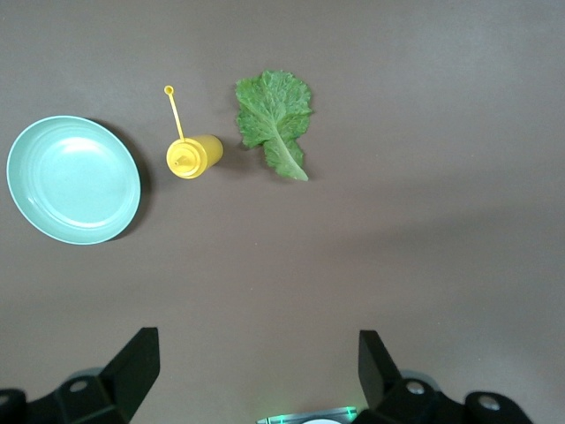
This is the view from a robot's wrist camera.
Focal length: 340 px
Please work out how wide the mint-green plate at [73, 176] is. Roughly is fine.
0.20 m
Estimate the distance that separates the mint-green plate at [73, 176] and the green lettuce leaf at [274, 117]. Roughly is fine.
0.33 m
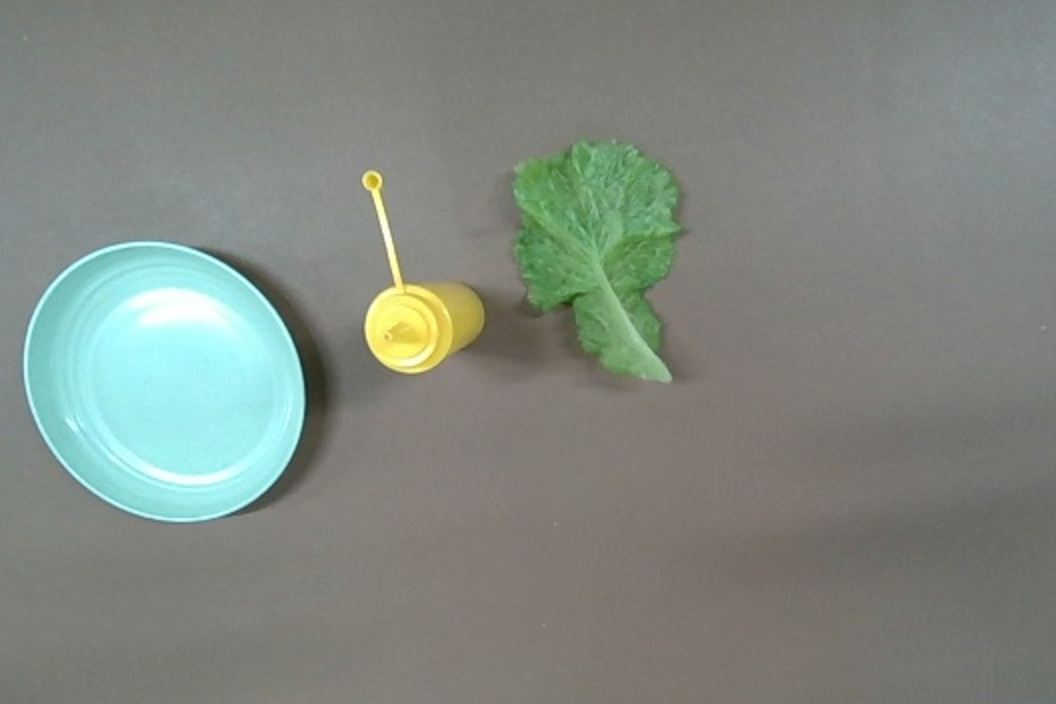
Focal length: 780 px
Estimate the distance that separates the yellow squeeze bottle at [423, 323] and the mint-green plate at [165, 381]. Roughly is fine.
0.27 m
